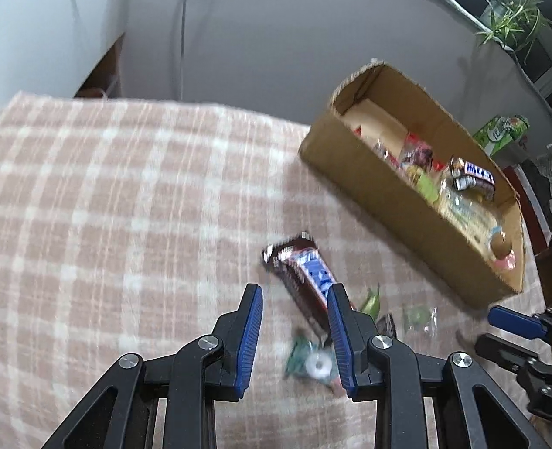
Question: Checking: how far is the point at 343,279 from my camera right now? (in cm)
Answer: 19.6 centimeters

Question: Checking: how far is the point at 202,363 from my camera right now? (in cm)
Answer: 7.0 centimeters

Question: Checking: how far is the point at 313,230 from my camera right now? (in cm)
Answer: 20.5 centimeters

